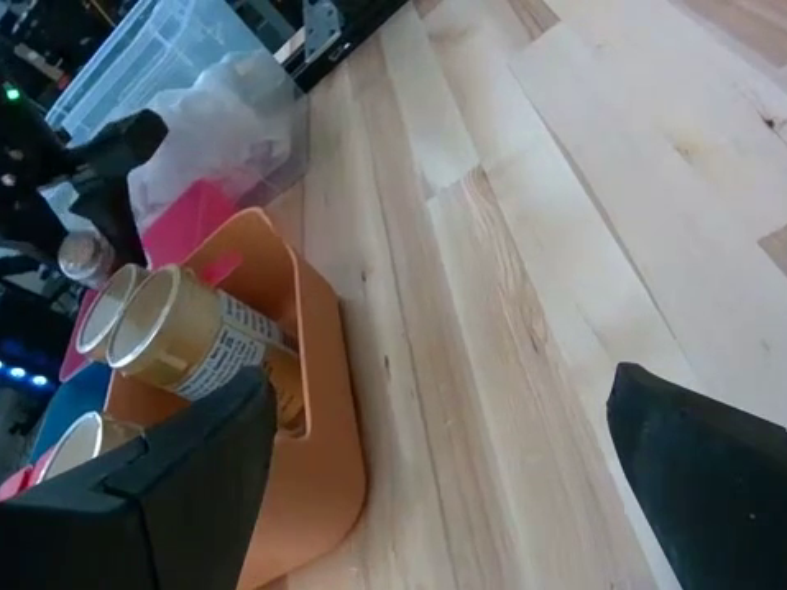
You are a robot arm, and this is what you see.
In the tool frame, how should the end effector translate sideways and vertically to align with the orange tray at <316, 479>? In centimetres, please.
4.4 left and 9.9 down
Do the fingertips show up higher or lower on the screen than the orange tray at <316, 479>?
higher
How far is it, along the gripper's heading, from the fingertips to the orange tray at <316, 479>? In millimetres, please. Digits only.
98
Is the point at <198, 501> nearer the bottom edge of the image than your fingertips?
yes
